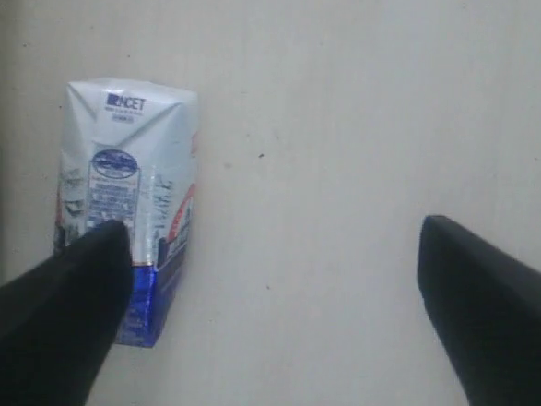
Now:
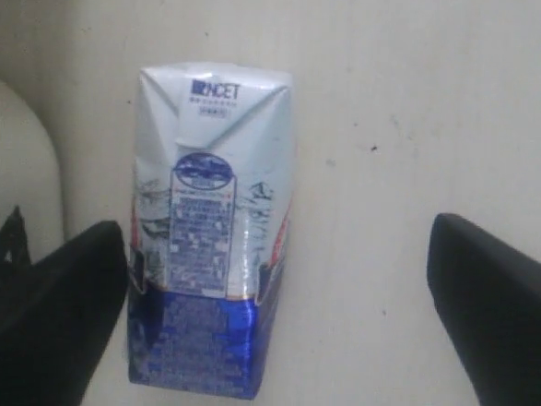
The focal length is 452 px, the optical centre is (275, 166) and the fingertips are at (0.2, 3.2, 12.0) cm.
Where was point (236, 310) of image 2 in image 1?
[139, 274]
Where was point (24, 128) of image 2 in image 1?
out of view
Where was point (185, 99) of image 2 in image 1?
[102, 107]
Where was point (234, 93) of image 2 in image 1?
[140, 105]
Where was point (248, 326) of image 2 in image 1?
[149, 287]
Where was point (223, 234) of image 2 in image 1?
[129, 213]
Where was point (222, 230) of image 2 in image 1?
[128, 210]
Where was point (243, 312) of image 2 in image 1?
[145, 275]
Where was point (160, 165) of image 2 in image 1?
[80, 158]
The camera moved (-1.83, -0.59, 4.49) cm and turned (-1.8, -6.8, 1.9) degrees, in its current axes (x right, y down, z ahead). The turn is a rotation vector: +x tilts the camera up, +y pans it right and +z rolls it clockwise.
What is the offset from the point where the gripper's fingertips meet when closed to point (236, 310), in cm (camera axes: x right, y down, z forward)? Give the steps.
Match in image 1: (139, 274)
Lens distortion: small
Corrected for the turn = (139, 274) rotated by (1.8, 6.8, -1.9) degrees = (200, 260)
Disparity in y = 260 - 310 = -50 px
Pixels from centre = 260 - 166 = 94 px
Depth = (focal length * move down - pixels from centre * move ahead) / disparity = (452 * (-0.59) - 94 * 4.49) / (-50) = (-266.68 - 422.06) / (-50) = -688.74 / (-50) = 13.8 cm
Right of the camera = (x - centre x) * depth / focal length = (236 - 275) * 13.8 / 452 = -1.2 cm
Down from the camera = (y - centre y) * depth / focal length = (310 - 166) * 13.8 / 452 = 4.4 cm
Offset = (right, down, depth) - fingertips = (-1.2, 4.4, 13.8) - (0.2, 3.2, 12.0) = (-1.4, 1.2, 1.8) cm
Would the fingertips close on that exact spot? maybe
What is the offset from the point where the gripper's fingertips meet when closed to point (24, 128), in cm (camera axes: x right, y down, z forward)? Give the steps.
Match in image 1: out of view, so can't triangulate
Estimated depth ≈ 15.4 cm
Right of the camera ≈ -8.4 cm
Down from the camera ≈ -1.3 cm
Offset = (right, down, depth) - fingertips = (-8.4, -1.3, 15.4) - (0.2, 3.2, 12.0) = (-8.6, -4.5, 3.4) cm
Would the fingertips close on that exact spot? no
